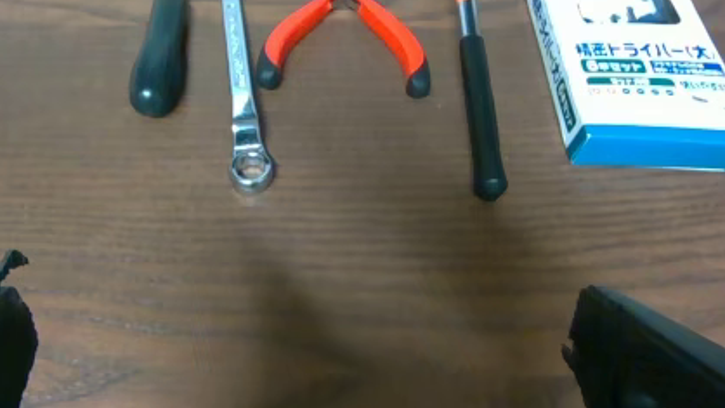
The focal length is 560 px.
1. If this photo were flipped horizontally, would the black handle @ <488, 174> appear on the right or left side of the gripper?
left
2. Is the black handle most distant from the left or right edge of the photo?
left
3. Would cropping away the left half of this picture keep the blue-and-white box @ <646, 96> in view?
yes
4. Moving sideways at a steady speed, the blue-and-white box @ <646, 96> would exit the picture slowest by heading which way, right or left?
left
